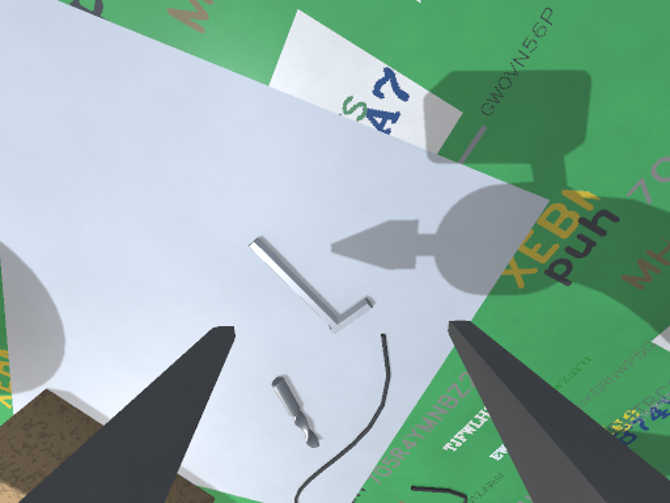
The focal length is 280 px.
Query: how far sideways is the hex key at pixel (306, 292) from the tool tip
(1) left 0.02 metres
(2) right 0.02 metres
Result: 1
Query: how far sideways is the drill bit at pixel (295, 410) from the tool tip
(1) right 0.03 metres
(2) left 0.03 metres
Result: 2
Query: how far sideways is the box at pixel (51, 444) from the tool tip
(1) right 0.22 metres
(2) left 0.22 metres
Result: 2
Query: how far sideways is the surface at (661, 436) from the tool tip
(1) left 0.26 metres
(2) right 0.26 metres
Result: 2
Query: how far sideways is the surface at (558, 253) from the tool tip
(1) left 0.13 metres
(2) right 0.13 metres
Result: 2
